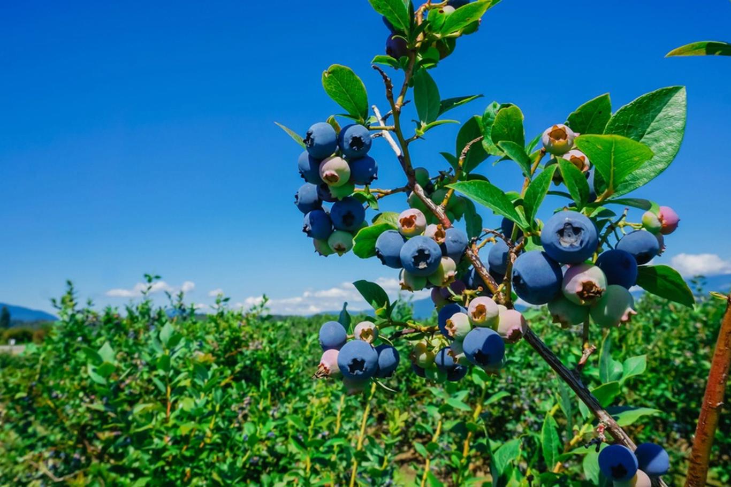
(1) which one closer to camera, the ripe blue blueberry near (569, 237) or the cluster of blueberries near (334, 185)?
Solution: The ripe blue blueberry.
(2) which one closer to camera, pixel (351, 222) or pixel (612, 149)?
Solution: Pixel (612, 149).
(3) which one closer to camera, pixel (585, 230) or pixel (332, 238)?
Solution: Pixel (585, 230).
